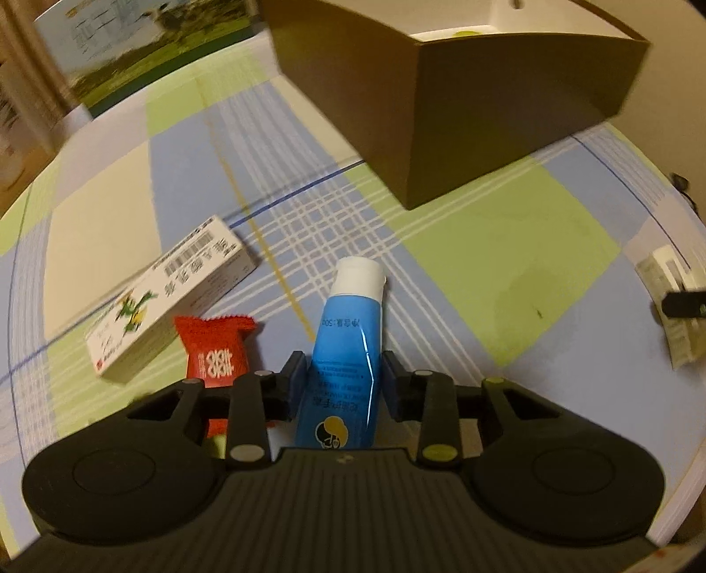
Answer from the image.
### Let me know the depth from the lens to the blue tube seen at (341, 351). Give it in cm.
About 14.6 cm from the camera.

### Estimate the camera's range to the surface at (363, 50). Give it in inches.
5.8 in from the camera.

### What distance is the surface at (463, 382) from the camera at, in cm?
That's 16.2 cm.

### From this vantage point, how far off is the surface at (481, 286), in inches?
Somewhere near 7.3 in.

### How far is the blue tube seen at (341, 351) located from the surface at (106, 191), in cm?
Close to 28.7 cm.

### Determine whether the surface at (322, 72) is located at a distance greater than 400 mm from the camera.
no

